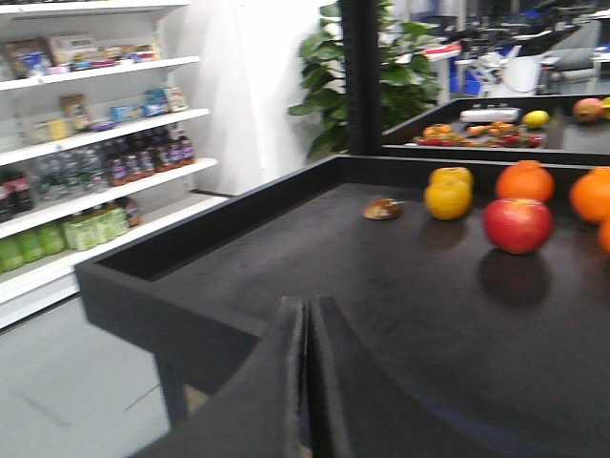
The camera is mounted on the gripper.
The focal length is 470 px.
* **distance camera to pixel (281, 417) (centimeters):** 7
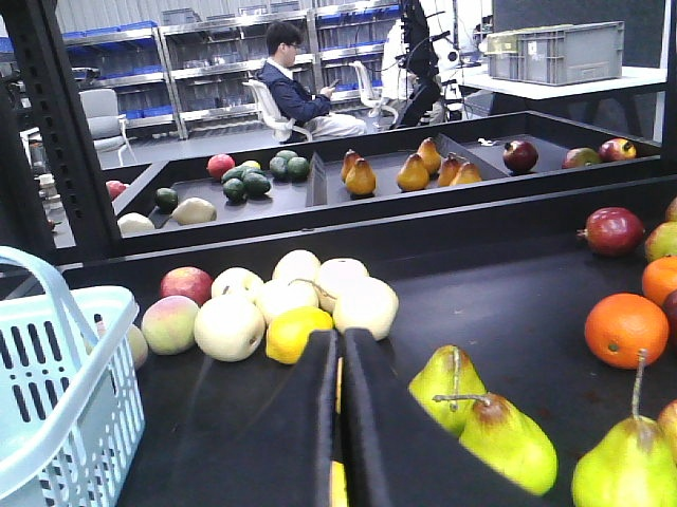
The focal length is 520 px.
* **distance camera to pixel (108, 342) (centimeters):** 44
